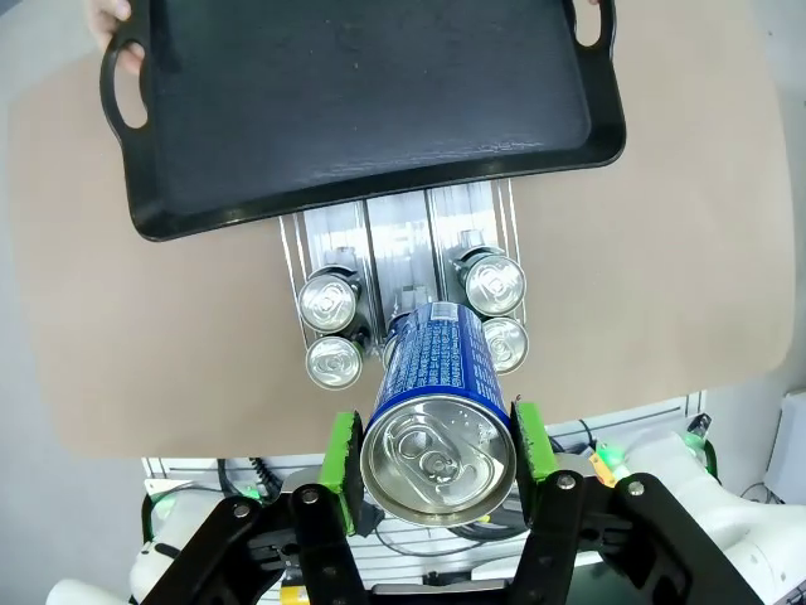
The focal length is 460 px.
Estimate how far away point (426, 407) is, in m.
0.132
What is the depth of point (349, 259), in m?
0.510
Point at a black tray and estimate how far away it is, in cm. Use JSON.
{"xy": [290, 106], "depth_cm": 33.1}
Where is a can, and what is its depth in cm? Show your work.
Location: (505, 334)
Edge pixels: (500, 318), (516, 369)
Apparent size = √((516 − 500)² + (369 − 318)²) = 53 px
Physical size ≈ 4.8 cm
Depth = focal length × physical size / apparent size = 460 × 4.8 / 53 = 41.7 cm
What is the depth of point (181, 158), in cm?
33.8
